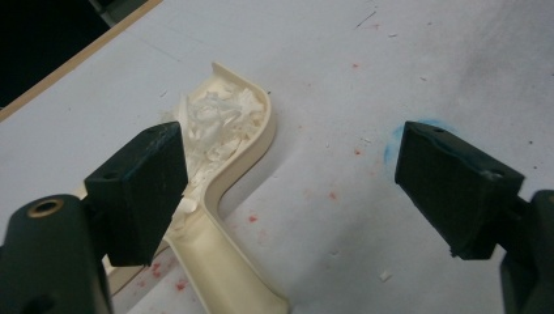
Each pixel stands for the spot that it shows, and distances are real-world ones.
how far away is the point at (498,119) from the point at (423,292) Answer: approximately 3.8in
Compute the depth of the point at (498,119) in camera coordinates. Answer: approximately 5.7in
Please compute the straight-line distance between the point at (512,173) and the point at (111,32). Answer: approximately 20.1in
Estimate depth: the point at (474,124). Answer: approximately 5.7in
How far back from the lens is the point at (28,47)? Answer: approximately 53.7in
